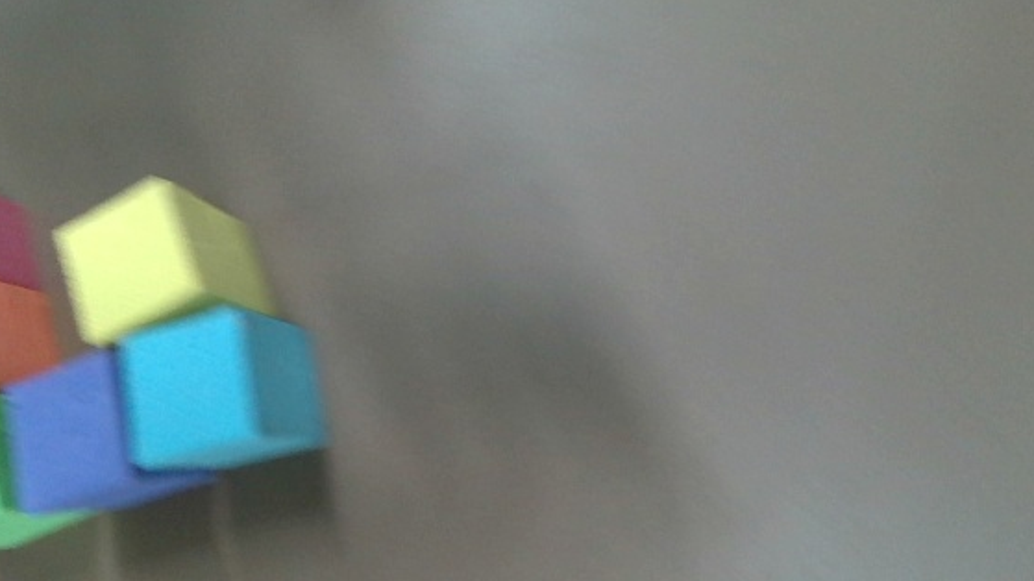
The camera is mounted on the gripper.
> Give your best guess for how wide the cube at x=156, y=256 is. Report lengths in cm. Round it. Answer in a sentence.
The span of the cube at x=156, y=256 from edge to edge is 9 cm.
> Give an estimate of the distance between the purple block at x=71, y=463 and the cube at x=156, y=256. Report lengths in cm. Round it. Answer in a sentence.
The purple block at x=71, y=463 and the cube at x=156, y=256 sit about 10 cm from each other.
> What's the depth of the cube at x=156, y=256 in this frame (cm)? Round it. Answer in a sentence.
The range from the camera to the cube at x=156, y=256 is 32 cm.
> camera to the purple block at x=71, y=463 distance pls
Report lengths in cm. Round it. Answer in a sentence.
From the viewpoint of this photo, the purple block at x=71, y=463 is 31 cm away.
